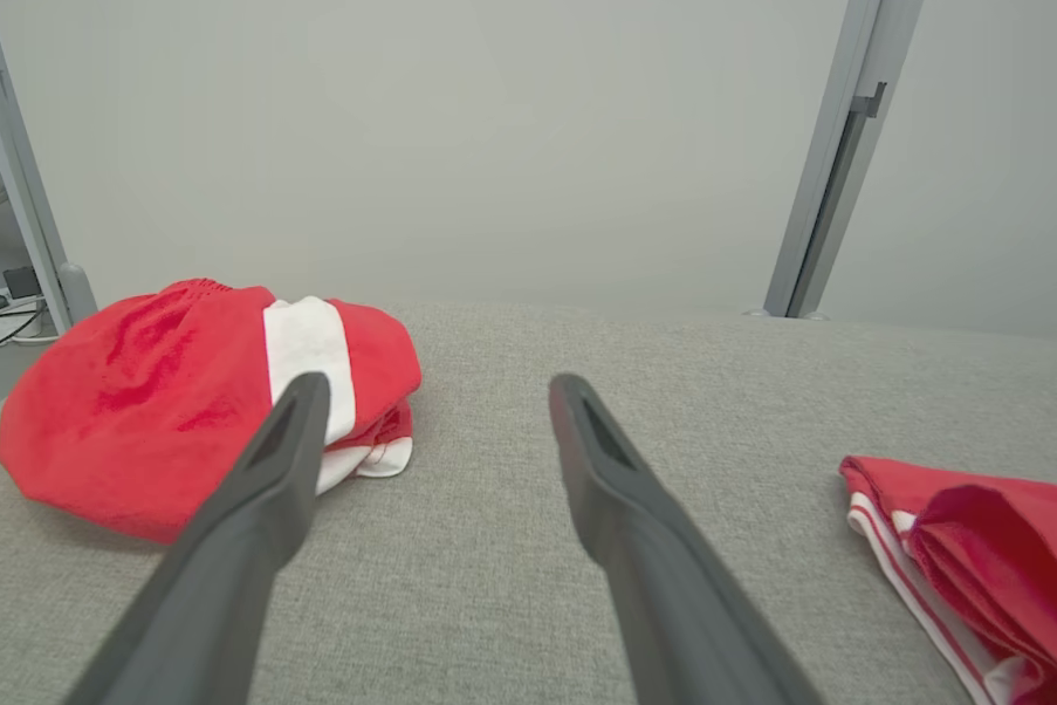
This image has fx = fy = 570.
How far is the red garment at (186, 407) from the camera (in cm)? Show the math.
True span ≈ 18.2 cm
Edges: (2, 463), (410, 341)
Span in pixels = √((410 - 2)² + (463 - 341)²) = 426 px
Depth = focal length × true span / span in pixels = 570 × 18.2 / 426 = 24.4 cm
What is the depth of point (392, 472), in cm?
26.0
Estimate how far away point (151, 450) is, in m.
0.228
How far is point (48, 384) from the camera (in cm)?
26.5
